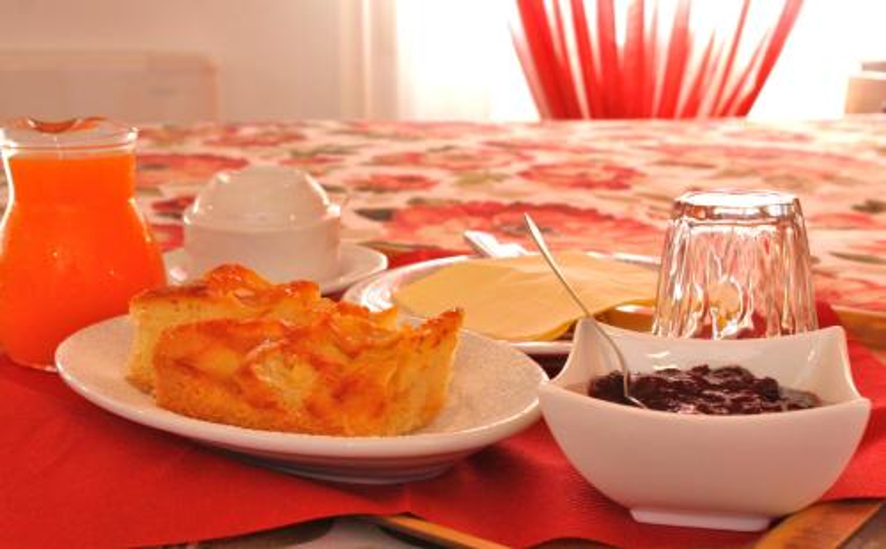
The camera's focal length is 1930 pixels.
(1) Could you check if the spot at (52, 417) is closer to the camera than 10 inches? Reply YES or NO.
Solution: NO
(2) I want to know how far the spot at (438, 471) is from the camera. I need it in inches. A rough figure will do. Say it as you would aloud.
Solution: Twenty-eight inches
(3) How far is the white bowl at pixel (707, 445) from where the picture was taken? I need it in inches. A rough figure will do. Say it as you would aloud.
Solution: Twenty-five inches
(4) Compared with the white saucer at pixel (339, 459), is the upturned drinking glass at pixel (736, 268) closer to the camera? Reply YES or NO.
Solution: NO
